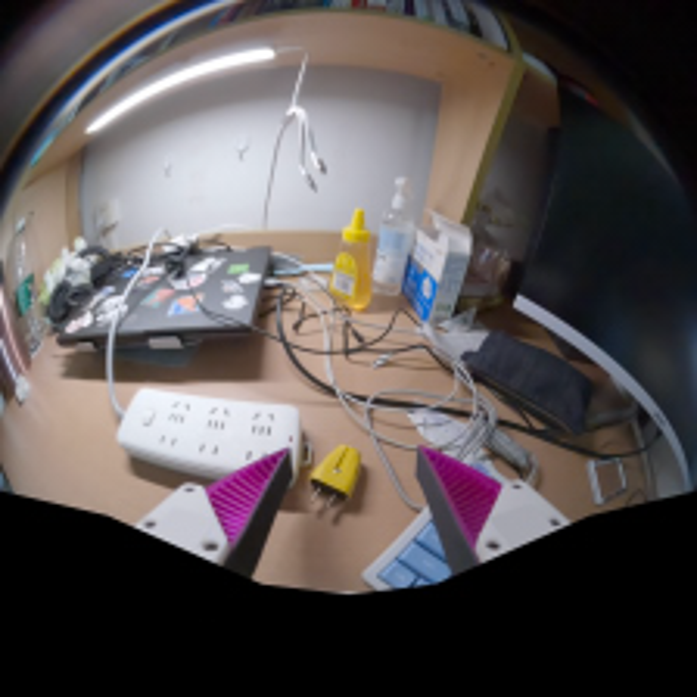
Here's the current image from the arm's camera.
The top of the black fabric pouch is 6.2 centimeters above the work surface.
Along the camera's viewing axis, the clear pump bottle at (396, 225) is 39.5 centimeters out.
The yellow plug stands 2.5 centimeters high.
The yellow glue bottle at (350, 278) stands 12.6 centimeters high.
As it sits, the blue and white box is 14.4 centimeters tall.
